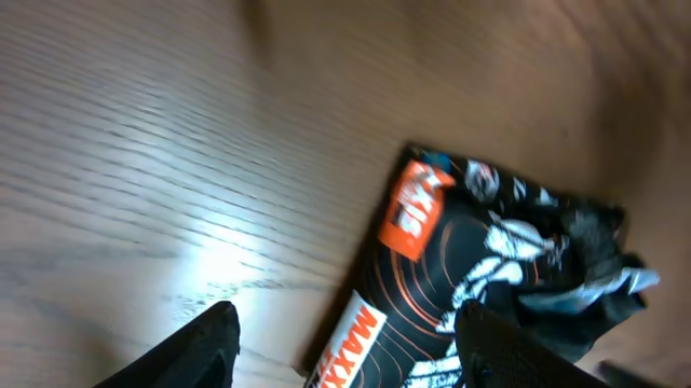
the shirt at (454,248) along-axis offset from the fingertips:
7.9 centimeters.
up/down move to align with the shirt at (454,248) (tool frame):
Down by 3.2 centimeters.
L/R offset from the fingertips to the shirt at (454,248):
Right by 5.5 centimeters.
